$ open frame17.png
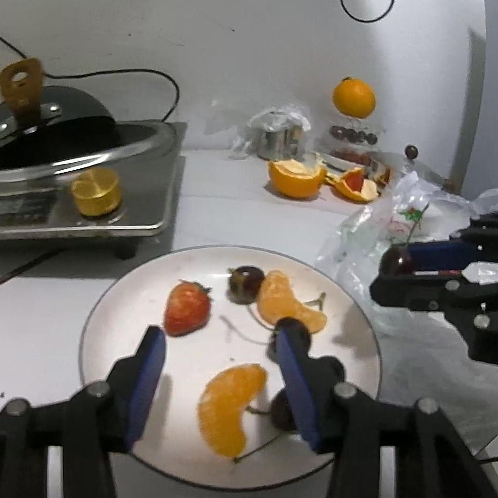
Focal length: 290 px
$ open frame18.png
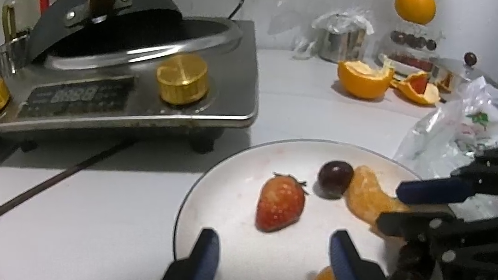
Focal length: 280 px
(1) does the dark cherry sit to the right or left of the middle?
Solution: Right.
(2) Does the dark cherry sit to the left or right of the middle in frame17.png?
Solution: Right.
